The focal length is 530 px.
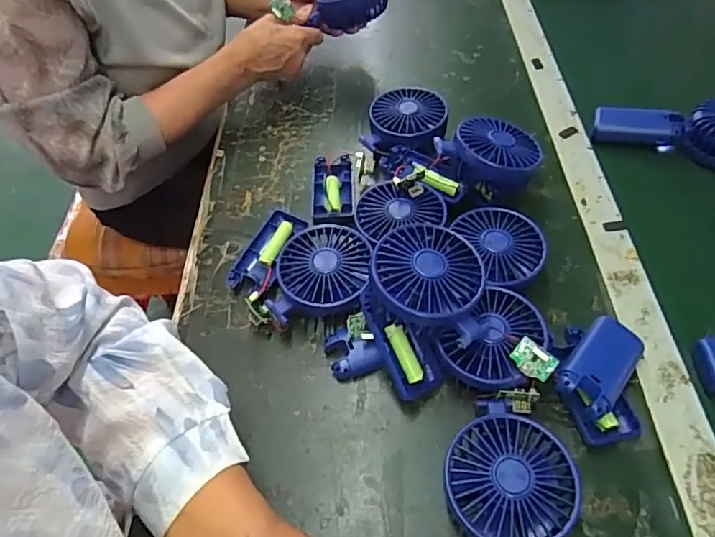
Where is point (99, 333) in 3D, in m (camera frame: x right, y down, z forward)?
(-0.173, 0.043, 0.357)

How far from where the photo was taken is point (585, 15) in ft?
2.887

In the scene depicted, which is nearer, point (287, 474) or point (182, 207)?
point (287, 474)

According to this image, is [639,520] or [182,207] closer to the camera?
[639,520]

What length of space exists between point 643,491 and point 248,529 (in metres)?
0.277

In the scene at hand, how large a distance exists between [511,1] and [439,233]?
1.787 feet

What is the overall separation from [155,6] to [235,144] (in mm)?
173

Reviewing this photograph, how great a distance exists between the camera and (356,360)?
0.447 metres

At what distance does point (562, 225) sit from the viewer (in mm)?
525

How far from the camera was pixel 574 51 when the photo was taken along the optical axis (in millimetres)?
920

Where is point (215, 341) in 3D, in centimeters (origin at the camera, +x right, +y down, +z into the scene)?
(-12.8, 6.6, 47.8)

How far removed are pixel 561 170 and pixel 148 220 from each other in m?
0.566

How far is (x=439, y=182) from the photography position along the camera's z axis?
1.726 feet

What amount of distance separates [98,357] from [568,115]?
1.808 feet

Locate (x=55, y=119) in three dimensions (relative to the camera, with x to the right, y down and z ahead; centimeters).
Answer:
(-30.3, -15.0, 53.0)

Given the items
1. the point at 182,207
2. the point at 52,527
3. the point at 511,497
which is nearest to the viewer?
the point at 52,527

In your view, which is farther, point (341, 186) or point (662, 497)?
point (341, 186)

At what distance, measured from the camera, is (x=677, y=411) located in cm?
40.3

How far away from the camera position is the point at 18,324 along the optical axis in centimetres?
28.8

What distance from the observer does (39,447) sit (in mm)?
248

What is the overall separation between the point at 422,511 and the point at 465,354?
117 mm

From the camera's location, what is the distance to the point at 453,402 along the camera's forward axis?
0.428 meters

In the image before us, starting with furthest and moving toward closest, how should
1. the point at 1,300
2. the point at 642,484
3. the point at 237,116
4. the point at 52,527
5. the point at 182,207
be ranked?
1. the point at 182,207
2. the point at 237,116
3. the point at 642,484
4. the point at 1,300
5. the point at 52,527
